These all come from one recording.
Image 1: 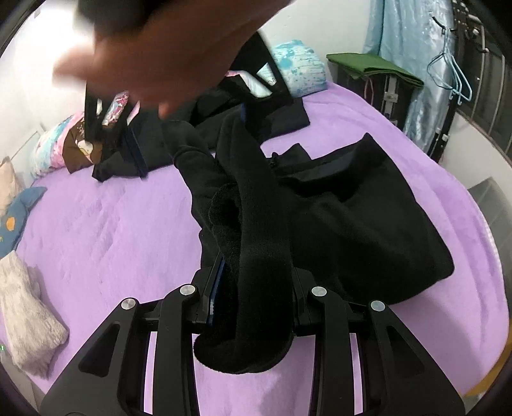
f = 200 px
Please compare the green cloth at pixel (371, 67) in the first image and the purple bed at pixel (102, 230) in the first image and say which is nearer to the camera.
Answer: The purple bed is closer to the camera.
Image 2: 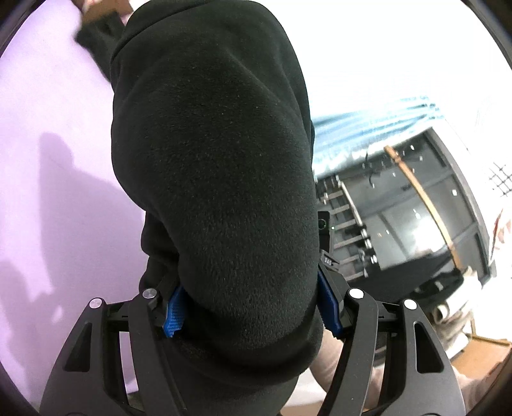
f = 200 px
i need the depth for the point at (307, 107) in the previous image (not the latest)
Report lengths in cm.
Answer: The depth is 64.1 cm.
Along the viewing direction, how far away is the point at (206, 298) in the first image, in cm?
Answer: 7.5 cm.
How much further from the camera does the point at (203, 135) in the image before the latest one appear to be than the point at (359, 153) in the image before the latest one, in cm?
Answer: Looks like 25.5 cm.
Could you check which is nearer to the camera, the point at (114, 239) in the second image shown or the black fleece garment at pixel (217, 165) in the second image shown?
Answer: That would be the black fleece garment at pixel (217, 165) in the second image shown.
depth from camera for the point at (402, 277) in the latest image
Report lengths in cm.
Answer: Somewhere near 93.4 cm.
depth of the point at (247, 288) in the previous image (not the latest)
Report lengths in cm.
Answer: The point at (247, 288) in the previous image (not the latest) sits about 7.6 cm away.
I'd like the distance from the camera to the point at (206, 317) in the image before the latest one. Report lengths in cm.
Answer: Around 6.7 cm.
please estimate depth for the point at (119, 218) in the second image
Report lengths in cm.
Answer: Approximately 33.0 cm.
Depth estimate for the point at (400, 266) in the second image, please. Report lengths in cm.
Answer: Somewhere near 100.5 cm.
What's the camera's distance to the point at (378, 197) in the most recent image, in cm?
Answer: I'd estimate 141.0 cm.
